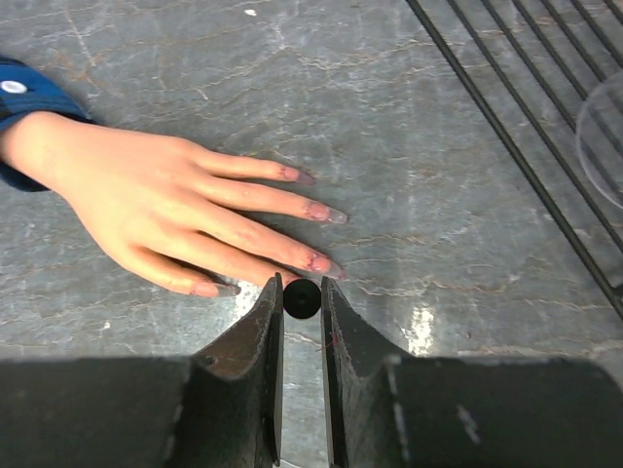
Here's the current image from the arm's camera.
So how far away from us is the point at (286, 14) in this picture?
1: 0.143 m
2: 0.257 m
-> 2
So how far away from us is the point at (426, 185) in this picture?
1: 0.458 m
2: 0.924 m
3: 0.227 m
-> 3
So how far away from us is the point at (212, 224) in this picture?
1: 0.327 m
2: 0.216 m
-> 2
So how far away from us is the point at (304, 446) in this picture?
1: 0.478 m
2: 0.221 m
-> 2
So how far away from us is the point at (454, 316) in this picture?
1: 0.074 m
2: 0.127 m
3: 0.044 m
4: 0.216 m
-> 4
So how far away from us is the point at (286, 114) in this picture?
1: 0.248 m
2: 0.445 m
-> 1
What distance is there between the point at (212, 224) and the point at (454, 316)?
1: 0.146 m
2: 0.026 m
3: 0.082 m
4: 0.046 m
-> 1
